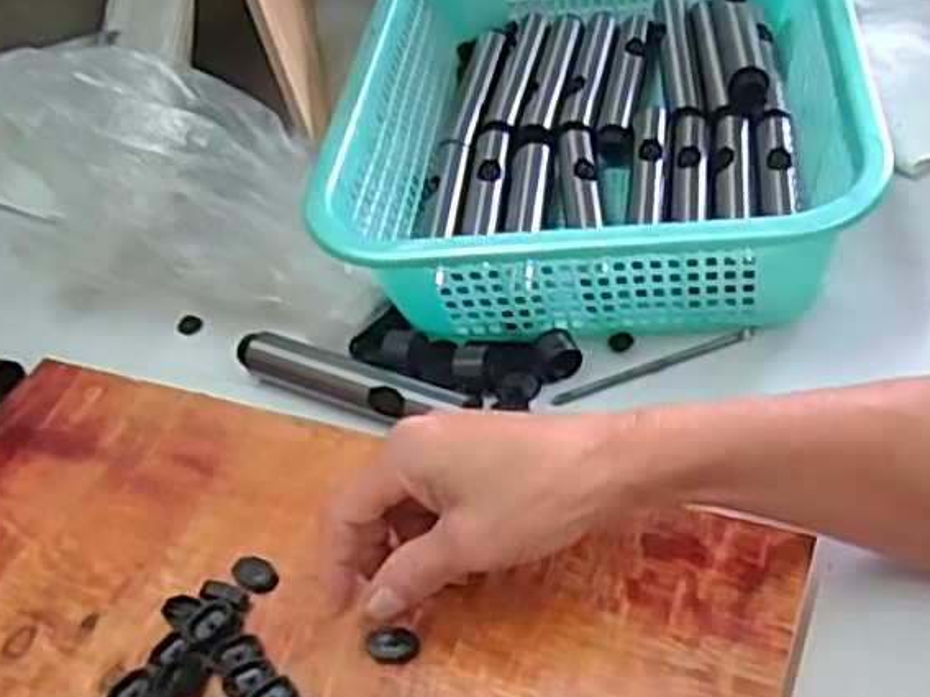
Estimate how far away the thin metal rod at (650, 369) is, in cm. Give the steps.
Opposite edges: (551, 401), (745, 331)
Real span ≈ 11.4 cm
Span in pixels = √((745 - 551)² + (401 - 331)²) = 206 px
Focal length ≈ 1010 px
Depth = focal length · real span / span in pixels = 1010 · 11.4 / 206 = 55.9 cm
